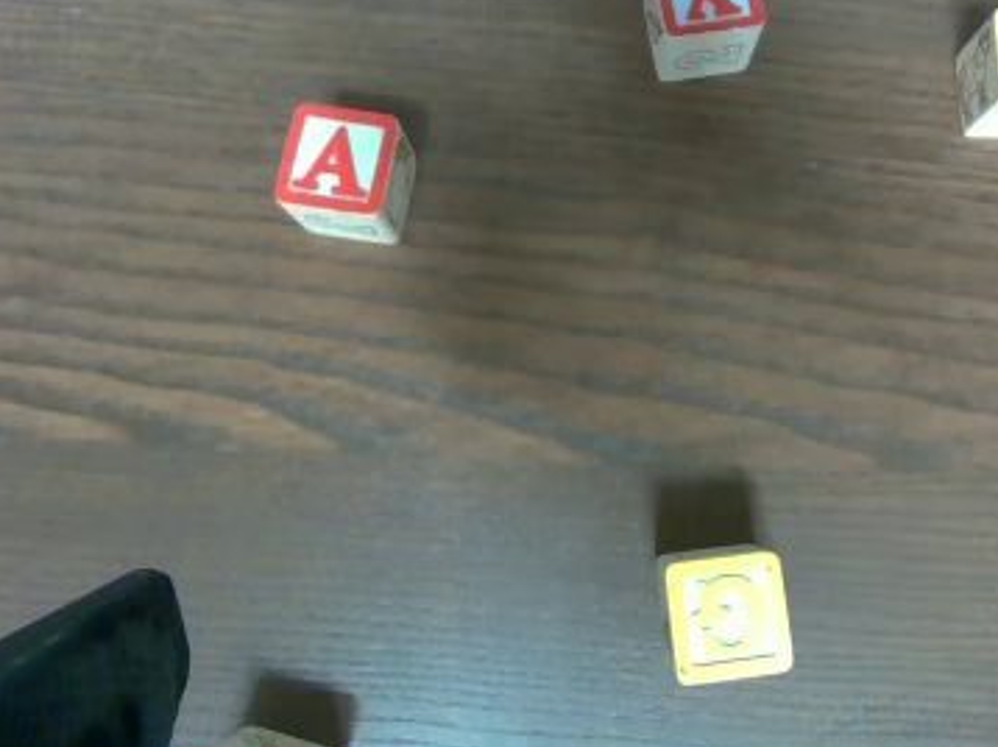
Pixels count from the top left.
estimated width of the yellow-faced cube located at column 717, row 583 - 3.0 centimetres
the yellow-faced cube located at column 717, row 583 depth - 23.2 centimetres
